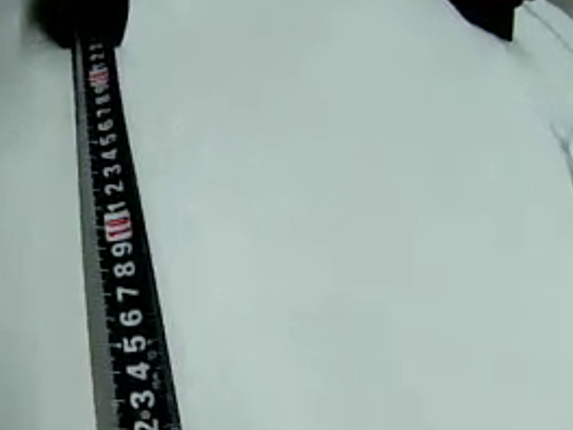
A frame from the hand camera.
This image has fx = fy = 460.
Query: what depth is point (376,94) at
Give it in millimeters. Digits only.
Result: 288
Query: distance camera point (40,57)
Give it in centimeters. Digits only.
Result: 22.6
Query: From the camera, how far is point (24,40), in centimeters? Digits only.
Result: 23.1
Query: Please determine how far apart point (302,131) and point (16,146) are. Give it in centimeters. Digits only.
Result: 14.6
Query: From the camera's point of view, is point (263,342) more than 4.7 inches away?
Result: yes
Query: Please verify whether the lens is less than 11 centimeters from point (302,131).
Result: no
